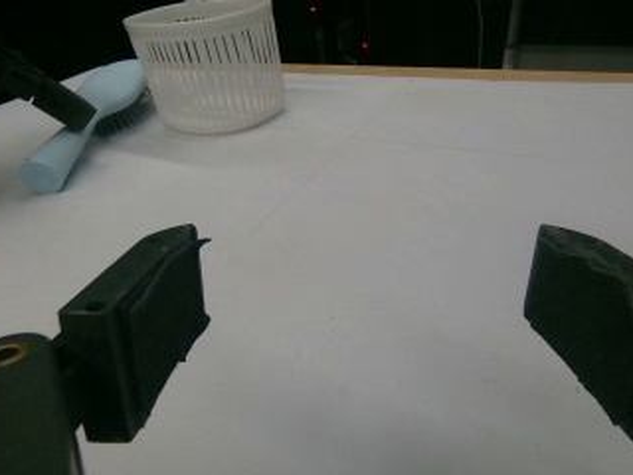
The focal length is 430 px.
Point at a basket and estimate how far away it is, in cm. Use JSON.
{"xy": [202, 42], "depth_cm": 32.5}
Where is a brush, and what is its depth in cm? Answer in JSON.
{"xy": [113, 90], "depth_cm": 40.8}
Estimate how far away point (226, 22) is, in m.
0.32
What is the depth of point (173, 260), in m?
0.08
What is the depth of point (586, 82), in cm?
38.4
